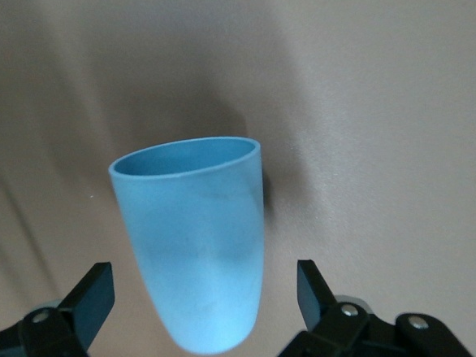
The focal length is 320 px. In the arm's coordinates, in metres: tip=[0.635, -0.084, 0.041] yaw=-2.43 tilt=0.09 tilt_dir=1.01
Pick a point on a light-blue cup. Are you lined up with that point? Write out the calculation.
Light-blue cup: pixel (188, 194)
Going straight down, the gripper lands at: (205, 277)
Offset right in the picture ≈ -0.003 m
Offset up in the picture ≈ 0.050 m
Picture right, in the arm's axes = (cos(yaw), sin(yaw)) = (cos(-2.43), sin(-2.43)) = (-0.757, -0.653)
Picture up, in the arm's axes = (-sin(yaw), cos(yaw)) = (0.653, -0.757)
Move = offset right · picture right + offset up · picture up = -0.003 · (-0.757, -0.653) + 0.050 · (0.653, -0.757) = (0.035, -0.036) m
Target = tip + move = (0.635, -0.084) + (0.035, -0.036) = (0.670, -0.120) m
Distance to move = √(0.035² + (-0.036)²) = 0.050 m
Lined up (within 0.02 m)? 0.050 ≥ 0.02, so no
